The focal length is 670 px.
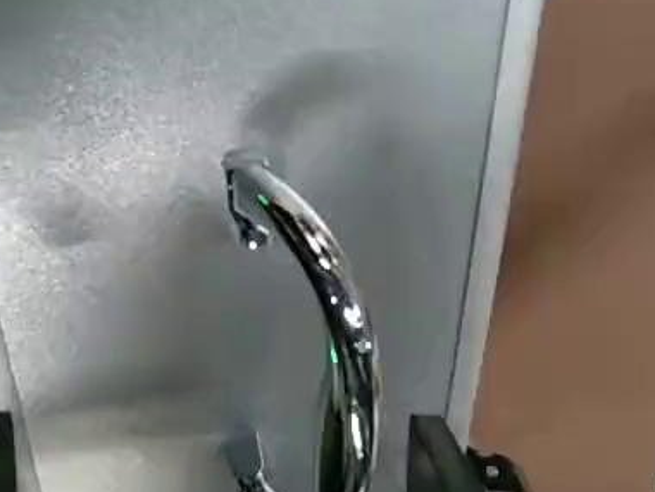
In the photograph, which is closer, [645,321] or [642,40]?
[642,40]

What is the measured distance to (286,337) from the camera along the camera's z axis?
0.623 ft

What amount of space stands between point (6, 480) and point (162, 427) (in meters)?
0.06

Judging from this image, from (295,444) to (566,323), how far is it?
0.974 feet

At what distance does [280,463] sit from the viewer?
0.697 ft

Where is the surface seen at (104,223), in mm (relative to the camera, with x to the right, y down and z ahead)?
(-54, -5, 158)

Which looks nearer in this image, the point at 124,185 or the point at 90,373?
the point at 124,185

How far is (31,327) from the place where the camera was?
0.542ft

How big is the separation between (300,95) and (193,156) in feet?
0.10

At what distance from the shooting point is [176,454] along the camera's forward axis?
0.654ft

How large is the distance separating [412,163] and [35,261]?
0.10m

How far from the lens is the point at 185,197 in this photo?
0.527ft

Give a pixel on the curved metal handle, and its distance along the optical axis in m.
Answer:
[347, 370], 0.150 m

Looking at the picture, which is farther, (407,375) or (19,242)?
(407,375)

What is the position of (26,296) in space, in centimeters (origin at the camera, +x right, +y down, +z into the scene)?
(-7.5, 1.3, 16.1)

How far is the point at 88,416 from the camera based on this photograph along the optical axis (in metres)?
0.18

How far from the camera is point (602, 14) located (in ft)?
1.15

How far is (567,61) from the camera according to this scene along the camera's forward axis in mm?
357
